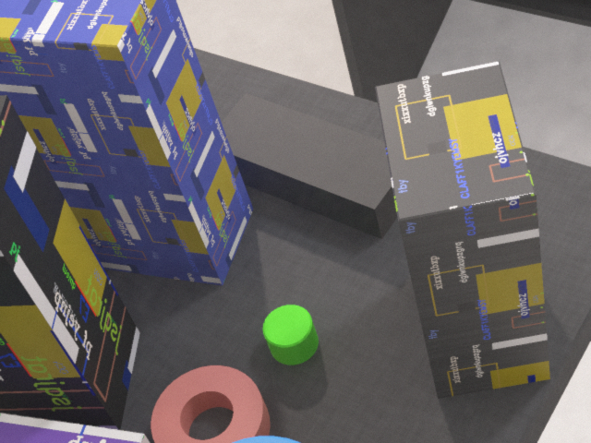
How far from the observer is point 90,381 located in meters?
0.68

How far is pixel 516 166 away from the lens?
56.4 centimetres

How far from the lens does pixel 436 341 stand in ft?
2.10

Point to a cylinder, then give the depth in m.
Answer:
[290, 334], 0.709 m

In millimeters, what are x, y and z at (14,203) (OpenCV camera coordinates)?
(-140, -9, 594)

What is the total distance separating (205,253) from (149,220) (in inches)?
1.62

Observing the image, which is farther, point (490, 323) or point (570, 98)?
point (570, 98)

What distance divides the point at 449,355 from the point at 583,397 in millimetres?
806

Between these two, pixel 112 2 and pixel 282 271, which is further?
pixel 282 271

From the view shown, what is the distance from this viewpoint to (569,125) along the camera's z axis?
5.470 ft

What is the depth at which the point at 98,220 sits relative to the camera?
0.75m

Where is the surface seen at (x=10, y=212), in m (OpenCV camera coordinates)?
(-0.141, -0.004, 0.589)

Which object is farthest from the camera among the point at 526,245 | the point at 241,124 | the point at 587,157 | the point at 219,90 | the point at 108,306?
the point at 587,157

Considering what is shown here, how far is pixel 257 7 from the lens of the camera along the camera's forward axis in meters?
1.96

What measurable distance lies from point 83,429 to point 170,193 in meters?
0.14

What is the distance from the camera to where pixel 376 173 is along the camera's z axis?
2.499 feet

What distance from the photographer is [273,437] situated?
53.4cm

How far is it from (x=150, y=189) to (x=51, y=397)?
134 millimetres
